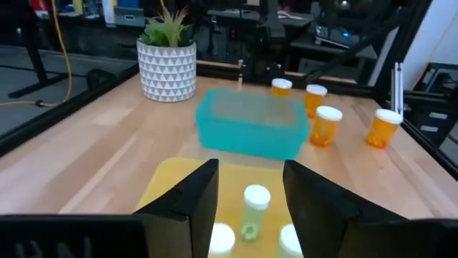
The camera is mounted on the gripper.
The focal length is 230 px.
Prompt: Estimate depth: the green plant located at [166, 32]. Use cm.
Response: About 48.7 centimeters.

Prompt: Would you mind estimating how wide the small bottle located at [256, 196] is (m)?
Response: My estimate is 0.022 meters.

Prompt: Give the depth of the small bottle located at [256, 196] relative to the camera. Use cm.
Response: Around 23.5 centimeters.

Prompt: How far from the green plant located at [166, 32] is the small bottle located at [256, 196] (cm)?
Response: Somewhere around 40.6 centimeters.

